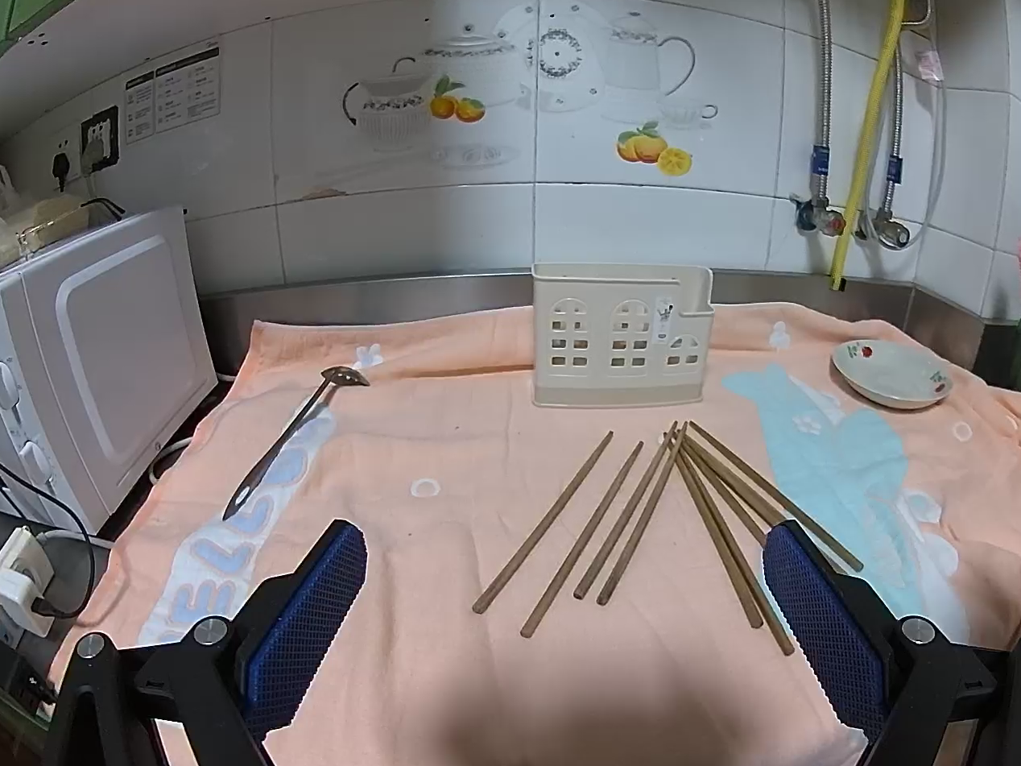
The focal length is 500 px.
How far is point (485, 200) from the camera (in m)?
0.57
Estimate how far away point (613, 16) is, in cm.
47.8
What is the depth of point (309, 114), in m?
0.48
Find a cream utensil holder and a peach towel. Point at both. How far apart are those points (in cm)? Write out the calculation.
Cream utensil holder: pixel (622, 346), depth ≈ 51.0 cm
Peach towel: pixel (440, 671), depth ≈ 25.3 cm
Gap in the image plane ≈ 24.8 cm
Depth gap = 51.0 − 25.3 = 25.7 cm
Total distance = √(gap in the image plane² + depth gap²) = √(24.8² + 25.7²) = 35.7 cm
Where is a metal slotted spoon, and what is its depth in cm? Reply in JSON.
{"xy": [264, 461], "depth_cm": 40.7}
